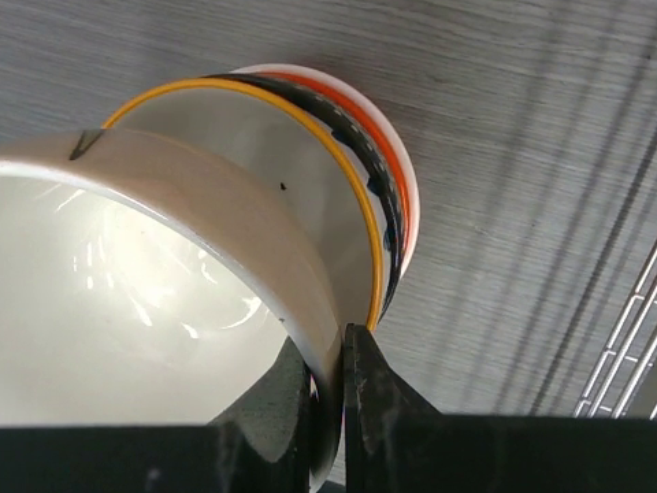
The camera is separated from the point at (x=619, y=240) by 10 inches.
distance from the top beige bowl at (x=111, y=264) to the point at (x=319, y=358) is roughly 3 inches
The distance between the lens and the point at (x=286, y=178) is 6 inches.
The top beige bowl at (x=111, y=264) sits 7 inches from the camera.
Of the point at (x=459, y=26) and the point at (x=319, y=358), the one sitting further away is the point at (x=459, y=26).
